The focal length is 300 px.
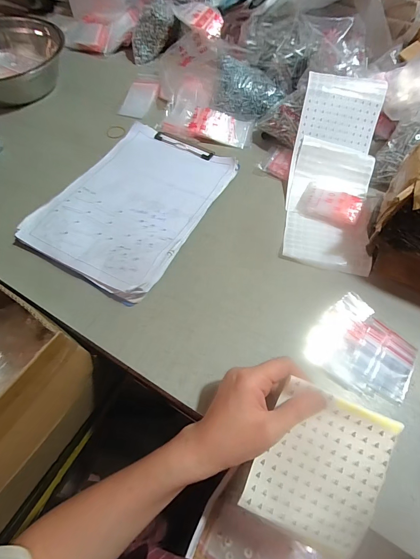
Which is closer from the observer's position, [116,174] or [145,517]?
[145,517]

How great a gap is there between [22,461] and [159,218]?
0.35m

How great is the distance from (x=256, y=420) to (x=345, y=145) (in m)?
0.45

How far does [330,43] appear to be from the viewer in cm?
50.0

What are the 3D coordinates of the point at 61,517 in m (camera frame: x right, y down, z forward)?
(-0.149, 0.238, 0.308)

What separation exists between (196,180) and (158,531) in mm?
508

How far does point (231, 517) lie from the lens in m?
0.40

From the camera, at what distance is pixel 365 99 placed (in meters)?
0.47

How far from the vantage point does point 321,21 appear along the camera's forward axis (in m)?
0.51

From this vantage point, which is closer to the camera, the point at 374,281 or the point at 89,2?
the point at 374,281

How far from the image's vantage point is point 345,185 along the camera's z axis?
49.2 cm

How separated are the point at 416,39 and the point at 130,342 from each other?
2.345 feet

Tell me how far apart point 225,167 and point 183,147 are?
90 millimetres

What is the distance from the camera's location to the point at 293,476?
0.971 ft

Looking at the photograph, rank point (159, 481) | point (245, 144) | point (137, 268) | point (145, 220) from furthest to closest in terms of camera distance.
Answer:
1. point (245, 144)
2. point (145, 220)
3. point (137, 268)
4. point (159, 481)

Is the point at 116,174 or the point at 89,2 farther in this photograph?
the point at 89,2

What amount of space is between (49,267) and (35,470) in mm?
286

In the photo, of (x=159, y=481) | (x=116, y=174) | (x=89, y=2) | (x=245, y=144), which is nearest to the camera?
(x=159, y=481)

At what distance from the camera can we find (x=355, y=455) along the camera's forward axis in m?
0.29

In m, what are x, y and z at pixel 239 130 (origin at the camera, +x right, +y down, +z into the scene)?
(0.054, -0.270, 0.546)

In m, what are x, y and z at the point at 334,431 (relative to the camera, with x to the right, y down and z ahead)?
(0.124, 0.151, 0.300)

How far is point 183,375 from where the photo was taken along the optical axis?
356mm

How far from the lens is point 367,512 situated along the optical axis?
0.938ft
